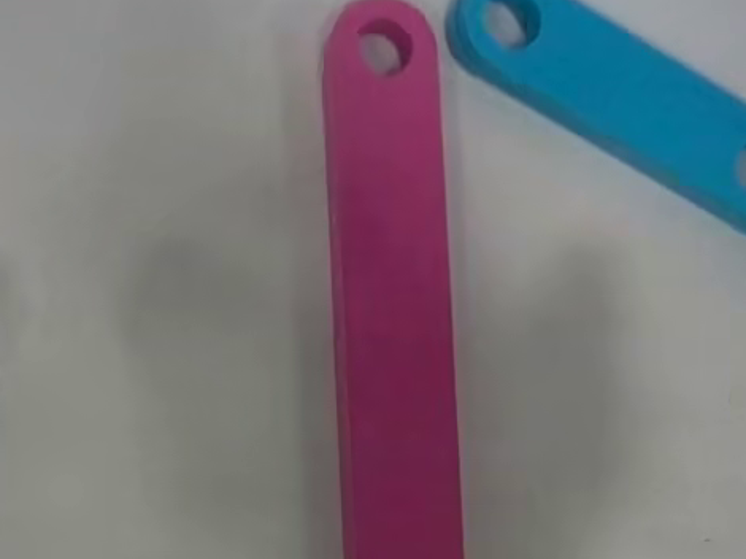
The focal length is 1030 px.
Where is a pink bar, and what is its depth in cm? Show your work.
Position in the image: (383, 110)
Edge pixels: (338, 410), (457, 404)
Size in the image = √((457 - 338)² + (410 - 404)²) = 119 px
Physical size ≈ 1.9 cm
Depth = focal length × physical size / size in the image = 1030 × 1.9 / 119 = 16.4 cm
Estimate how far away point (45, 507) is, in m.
0.157
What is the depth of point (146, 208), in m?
0.162
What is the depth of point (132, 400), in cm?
16.0
